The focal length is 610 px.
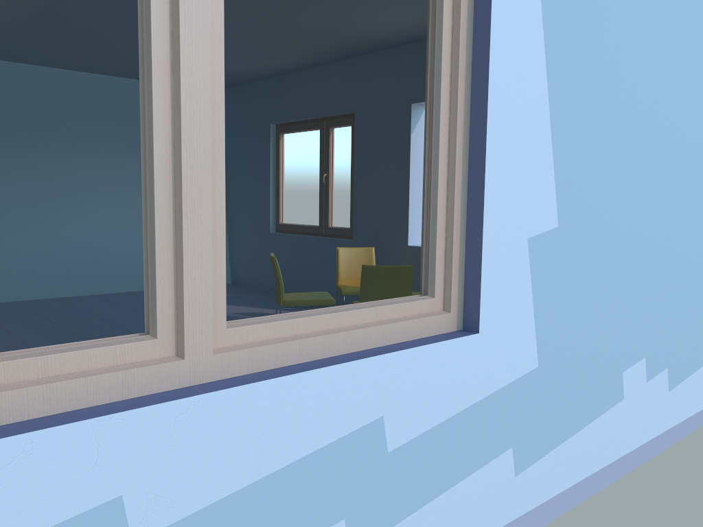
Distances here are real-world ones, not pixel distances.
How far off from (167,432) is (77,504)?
20cm

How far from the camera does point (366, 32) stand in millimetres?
5043

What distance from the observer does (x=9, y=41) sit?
5.52 metres

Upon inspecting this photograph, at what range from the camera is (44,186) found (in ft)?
21.4

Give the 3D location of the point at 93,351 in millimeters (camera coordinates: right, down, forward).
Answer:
(-523, 178, 1231)

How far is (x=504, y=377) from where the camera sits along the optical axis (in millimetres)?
2052

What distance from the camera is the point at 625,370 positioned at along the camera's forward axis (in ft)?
8.75

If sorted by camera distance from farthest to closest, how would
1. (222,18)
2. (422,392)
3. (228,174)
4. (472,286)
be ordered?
(228,174), (472,286), (422,392), (222,18)

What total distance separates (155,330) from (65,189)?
239 inches

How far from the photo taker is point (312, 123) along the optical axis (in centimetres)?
657

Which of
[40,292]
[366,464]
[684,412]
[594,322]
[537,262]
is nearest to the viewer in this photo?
[366,464]

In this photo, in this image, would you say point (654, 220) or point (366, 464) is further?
point (654, 220)

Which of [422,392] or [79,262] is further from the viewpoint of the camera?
[79,262]

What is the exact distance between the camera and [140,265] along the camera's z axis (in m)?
7.20

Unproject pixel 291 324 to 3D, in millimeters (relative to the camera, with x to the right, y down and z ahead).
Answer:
(-153, 157, 1555)

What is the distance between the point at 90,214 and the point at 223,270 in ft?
19.9

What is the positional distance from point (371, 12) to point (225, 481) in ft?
12.9

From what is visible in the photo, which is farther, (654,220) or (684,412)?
(684,412)

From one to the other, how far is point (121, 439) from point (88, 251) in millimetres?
6180

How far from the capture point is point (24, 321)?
17.8 ft

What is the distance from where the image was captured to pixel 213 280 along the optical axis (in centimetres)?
140

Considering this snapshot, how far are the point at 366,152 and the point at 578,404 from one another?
391cm

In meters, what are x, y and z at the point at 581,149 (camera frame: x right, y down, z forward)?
(0.85, -0.42, 2.25)
